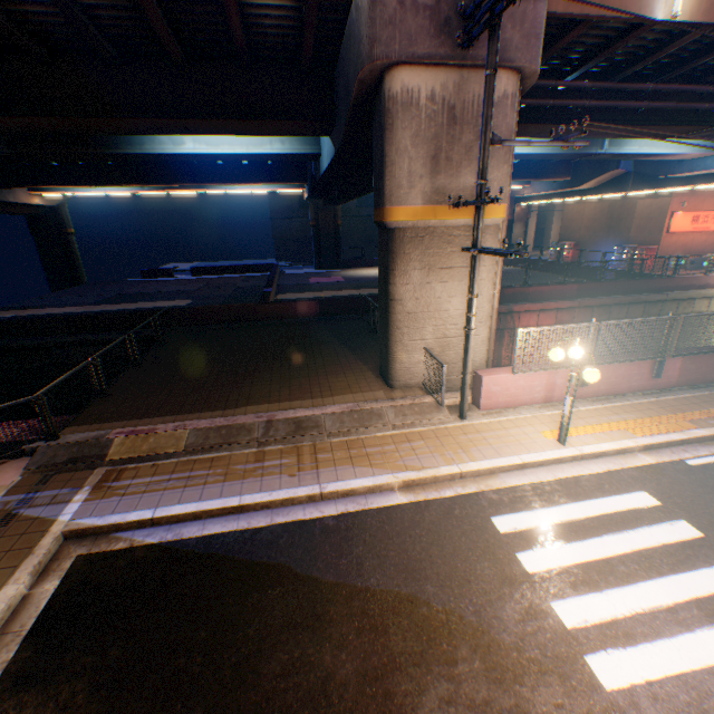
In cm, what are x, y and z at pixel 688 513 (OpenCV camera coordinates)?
(584, 276, 628)

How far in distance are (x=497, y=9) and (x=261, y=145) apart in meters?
12.6

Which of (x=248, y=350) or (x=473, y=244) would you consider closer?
(x=473, y=244)

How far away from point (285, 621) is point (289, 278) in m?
31.3

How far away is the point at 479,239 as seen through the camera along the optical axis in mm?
7523

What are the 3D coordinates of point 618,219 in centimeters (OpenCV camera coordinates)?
(2441, -1286, 3331)

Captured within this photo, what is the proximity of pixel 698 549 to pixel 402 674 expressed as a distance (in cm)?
509

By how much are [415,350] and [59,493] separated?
8574mm

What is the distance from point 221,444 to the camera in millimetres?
8219

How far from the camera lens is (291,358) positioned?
13125 mm

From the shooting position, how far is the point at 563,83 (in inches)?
471

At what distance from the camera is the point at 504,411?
30.6ft

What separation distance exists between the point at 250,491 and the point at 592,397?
30.2ft

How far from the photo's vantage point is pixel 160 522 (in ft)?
20.9

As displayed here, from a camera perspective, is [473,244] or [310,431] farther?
[310,431]

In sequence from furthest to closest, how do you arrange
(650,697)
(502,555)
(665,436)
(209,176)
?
(209,176), (665,436), (502,555), (650,697)

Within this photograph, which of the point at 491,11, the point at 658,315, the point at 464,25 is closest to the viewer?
the point at 491,11

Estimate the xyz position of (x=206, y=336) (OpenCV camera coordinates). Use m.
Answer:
(-6.80, -0.94, 16.19)

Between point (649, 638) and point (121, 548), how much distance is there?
7.73m

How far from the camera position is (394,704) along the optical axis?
3.91m

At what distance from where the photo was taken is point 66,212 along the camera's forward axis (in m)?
33.7

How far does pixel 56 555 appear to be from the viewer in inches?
230

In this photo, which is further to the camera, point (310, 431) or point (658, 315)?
point (658, 315)
